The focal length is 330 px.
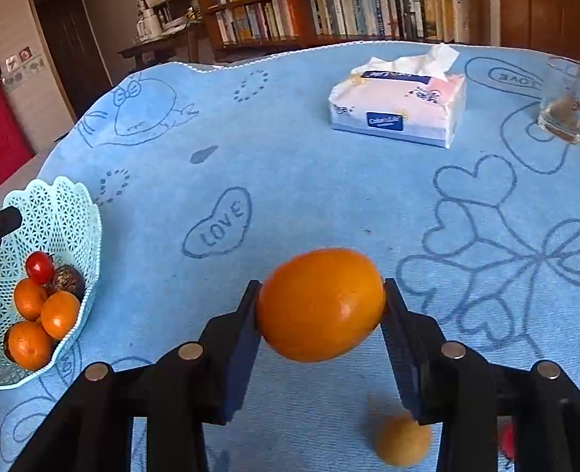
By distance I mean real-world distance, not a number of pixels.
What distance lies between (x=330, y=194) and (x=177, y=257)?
0.448ft

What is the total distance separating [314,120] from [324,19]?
125.0 centimetres

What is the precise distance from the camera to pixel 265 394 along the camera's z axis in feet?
0.565

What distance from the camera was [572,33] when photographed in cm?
68.3

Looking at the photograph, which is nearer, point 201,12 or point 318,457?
point 318,457

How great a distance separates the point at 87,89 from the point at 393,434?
5710mm

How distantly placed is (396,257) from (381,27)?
128.3cm

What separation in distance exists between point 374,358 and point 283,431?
0.211 ft

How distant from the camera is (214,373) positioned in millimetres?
73

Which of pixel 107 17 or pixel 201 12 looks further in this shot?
pixel 107 17

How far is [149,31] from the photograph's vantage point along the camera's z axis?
202.5 cm

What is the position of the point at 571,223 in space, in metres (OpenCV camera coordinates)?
(0.210, -0.003, 0.180)

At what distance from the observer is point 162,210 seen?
30.9cm

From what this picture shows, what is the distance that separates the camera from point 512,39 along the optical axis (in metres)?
0.888

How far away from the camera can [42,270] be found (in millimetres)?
244

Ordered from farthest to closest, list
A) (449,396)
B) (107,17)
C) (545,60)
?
(107,17) > (545,60) > (449,396)

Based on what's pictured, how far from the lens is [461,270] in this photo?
0.624ft

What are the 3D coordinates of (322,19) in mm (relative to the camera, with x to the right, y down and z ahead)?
(130, -989, 1271)

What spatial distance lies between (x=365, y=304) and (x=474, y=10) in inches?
47.60

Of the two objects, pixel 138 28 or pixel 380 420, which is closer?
pixel 380 420

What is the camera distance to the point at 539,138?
0.244 m

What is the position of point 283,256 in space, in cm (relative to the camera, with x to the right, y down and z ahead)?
(-0.5, 1.5, 23.8)

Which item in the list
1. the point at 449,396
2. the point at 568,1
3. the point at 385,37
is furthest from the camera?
the point at 385,37
